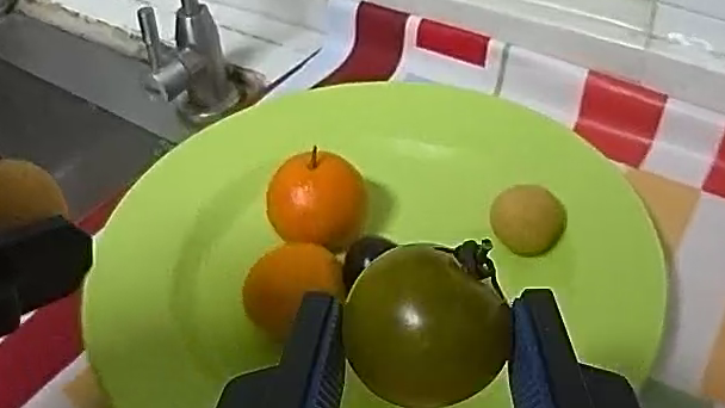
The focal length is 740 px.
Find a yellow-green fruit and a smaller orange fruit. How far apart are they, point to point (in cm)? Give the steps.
Yellow-green fruit: pixel (524, 217), depth ≈ 27.8 cm
Smaller orange fruit: pixel (292, 271), depth ≈ 24.6 cm
Offset across the image ≈ 8.4 cm
Depth offset = 27.8 − 24.6 = 3.2 cm
Straight-line distance = √(offset across the image² + depth offset²) = √(8.4² + 3.2²) = 9.0 cm
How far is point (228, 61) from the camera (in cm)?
42.3
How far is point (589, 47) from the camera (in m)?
0.353
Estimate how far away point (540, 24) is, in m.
0.363
